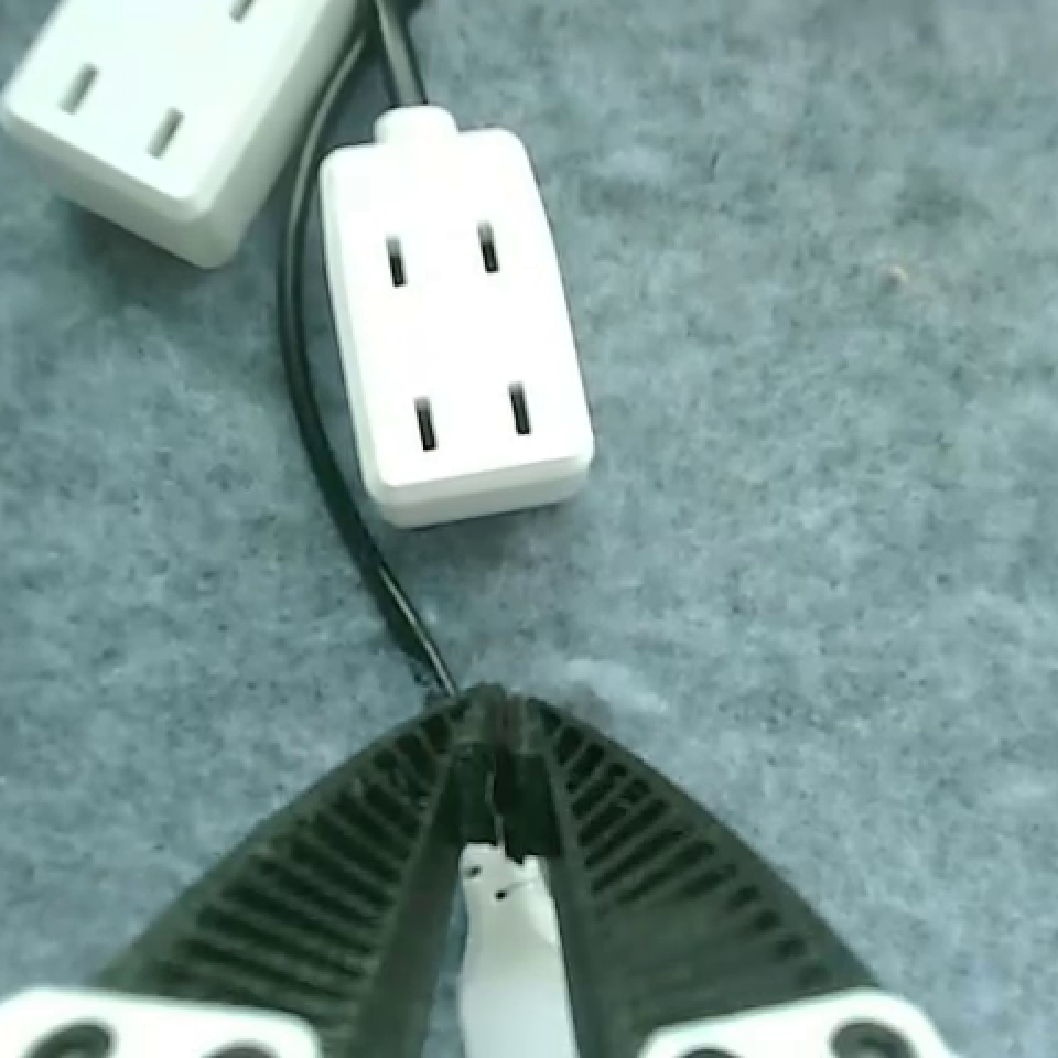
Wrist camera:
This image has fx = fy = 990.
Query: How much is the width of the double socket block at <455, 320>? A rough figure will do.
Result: About 1 in across.
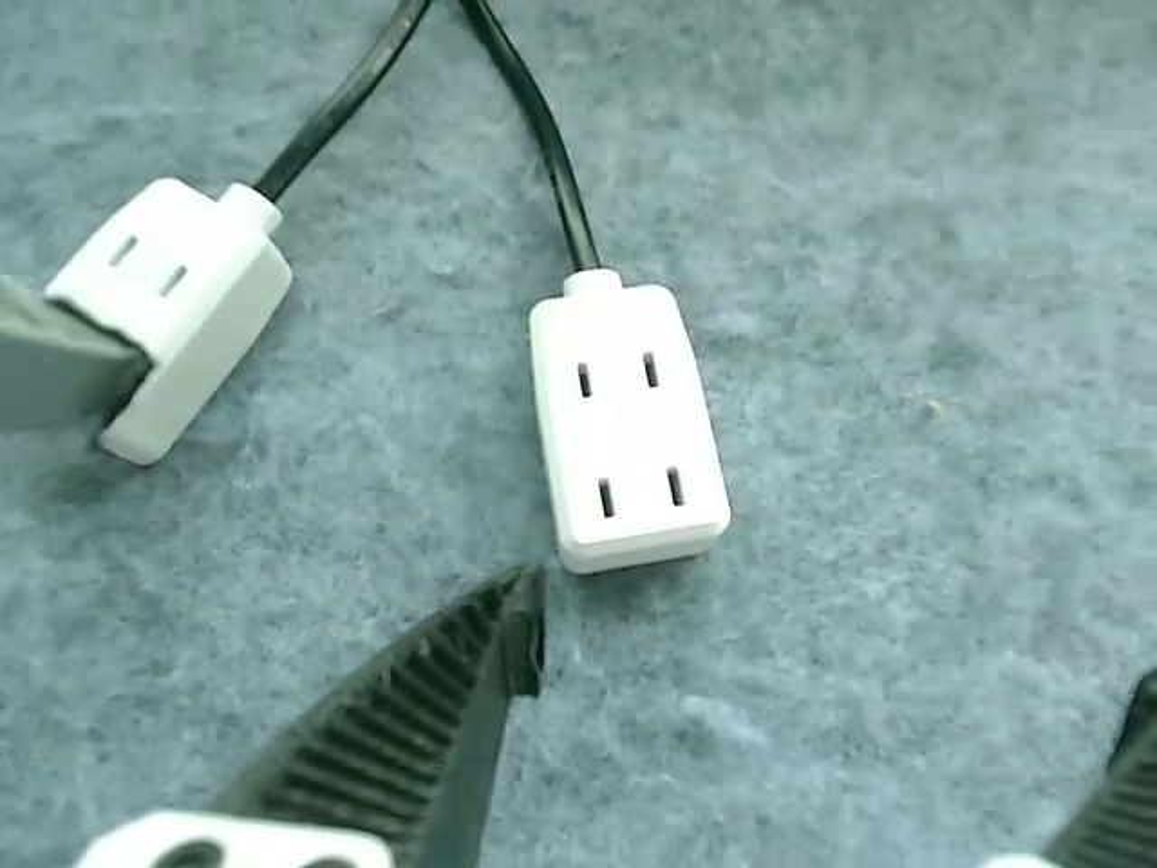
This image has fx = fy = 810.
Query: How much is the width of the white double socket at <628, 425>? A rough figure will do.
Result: About 1 in across.
